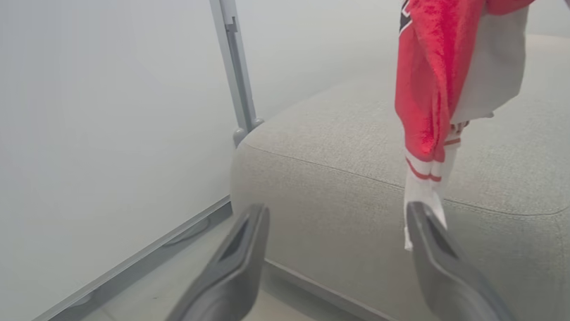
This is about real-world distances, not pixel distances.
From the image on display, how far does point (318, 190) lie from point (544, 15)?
1.218 metres

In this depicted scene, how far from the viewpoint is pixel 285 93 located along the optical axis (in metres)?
1.092

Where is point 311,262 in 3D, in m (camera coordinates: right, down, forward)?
(0.043, 0.165, 0.562)

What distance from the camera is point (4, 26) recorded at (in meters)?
0.570

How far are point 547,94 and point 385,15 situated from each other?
0.963 meters

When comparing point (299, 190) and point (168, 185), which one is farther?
point (168, 185)

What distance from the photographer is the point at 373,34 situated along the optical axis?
135.7 cm

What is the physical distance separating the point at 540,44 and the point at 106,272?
1237 millimetres

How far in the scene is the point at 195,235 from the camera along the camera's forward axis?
96.0 centimetres

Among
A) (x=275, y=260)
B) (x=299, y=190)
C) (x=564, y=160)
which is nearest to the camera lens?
(x=564, y=160)

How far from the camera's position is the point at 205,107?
0.881m

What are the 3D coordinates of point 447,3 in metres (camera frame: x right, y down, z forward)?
(0.075, -0.073, 0.152)

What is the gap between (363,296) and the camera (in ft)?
1.674

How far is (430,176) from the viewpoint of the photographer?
0.650 feet

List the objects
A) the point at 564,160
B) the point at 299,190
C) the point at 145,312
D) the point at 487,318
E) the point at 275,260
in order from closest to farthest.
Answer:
the point at 487,318 < the point at 564,160 < the point at 299,190 < the point at 275,260 < the point at 145,312

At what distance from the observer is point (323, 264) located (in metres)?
0.543

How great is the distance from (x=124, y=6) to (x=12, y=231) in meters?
0.438

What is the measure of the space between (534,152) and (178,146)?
28.29 inches

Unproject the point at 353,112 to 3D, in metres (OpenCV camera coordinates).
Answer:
(0.114, -0.080, 0.576)

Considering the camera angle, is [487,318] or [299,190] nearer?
[487,318]

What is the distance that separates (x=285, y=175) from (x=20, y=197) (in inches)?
17.87

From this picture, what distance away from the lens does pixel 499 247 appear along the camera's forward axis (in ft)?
1.123
